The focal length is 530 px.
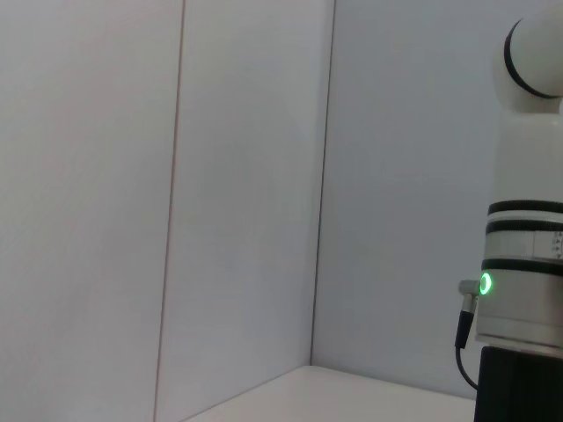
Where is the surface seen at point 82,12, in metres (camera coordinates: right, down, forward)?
(-0.168, -0.174, 0.469)

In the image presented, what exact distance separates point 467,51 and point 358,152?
0.22m

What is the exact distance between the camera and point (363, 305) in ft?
2.86

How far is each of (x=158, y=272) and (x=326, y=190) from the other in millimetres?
413

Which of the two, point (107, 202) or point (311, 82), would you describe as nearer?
point (107, 202)

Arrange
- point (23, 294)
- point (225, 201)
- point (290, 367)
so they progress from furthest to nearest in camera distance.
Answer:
1. point (290, 367)
2. point (225, 201)
3. point (23, 294)

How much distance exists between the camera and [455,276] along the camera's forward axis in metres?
0.81

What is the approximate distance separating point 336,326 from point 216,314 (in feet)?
0.95

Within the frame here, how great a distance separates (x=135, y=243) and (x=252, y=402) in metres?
0.30

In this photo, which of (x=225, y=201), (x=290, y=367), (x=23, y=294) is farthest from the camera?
(x=290, y=367)

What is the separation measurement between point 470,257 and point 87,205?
558 millimetres

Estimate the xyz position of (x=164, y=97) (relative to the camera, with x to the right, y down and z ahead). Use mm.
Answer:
(-117, -122, 565)

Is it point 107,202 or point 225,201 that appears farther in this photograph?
point 225,201

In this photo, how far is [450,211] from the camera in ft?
2.67

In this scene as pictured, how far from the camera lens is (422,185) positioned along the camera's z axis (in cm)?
83.5

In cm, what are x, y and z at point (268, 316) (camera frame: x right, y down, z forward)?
(-1.0, 15.0, 77.9)

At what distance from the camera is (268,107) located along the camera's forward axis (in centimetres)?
75.4

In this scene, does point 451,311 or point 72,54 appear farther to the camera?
point 451,311

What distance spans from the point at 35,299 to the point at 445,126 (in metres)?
0.63

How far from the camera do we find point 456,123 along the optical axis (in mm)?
815

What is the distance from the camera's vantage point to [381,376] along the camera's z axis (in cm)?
85.1

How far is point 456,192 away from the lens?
0.81 m

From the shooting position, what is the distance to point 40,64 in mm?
436
